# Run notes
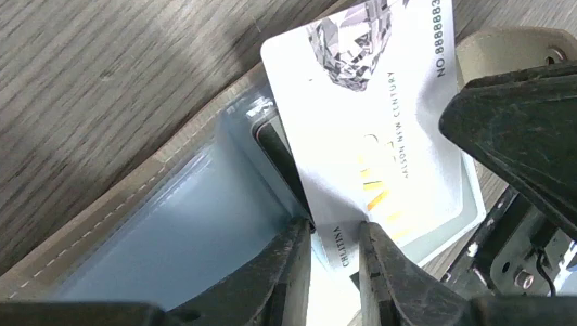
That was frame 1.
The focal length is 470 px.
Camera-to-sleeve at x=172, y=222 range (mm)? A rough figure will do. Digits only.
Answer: 127
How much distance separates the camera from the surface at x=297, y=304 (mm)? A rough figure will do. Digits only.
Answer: 106
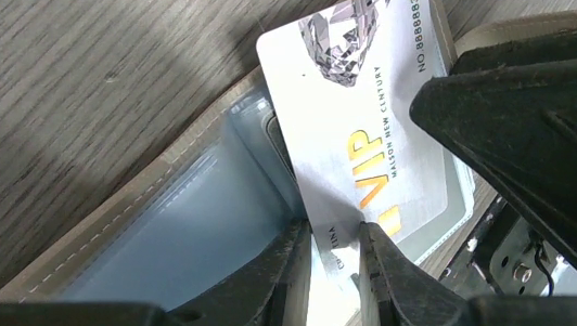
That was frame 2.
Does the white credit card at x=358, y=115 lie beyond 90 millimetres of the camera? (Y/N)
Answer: Y
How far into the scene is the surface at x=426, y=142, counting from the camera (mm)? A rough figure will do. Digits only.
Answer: 156
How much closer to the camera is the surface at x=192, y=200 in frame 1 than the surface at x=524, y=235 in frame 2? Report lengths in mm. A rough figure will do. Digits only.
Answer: 101
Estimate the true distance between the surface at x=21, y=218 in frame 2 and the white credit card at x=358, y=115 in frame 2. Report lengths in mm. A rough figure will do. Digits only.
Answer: 88
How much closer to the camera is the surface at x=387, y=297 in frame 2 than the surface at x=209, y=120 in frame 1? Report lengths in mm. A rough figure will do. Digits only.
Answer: 43
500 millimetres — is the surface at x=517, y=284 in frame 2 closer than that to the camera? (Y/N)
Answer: Y
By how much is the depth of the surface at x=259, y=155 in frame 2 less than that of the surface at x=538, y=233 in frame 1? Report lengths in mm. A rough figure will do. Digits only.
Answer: 101
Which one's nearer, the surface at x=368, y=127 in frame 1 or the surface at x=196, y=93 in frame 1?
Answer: surface at x=196, y=93 in frame 1
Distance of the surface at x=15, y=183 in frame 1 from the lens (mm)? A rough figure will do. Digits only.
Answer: 105
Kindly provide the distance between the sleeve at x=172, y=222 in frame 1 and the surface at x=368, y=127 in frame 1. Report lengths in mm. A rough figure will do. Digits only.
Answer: 63
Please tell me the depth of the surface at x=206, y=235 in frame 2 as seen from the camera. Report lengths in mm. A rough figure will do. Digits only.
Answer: 130
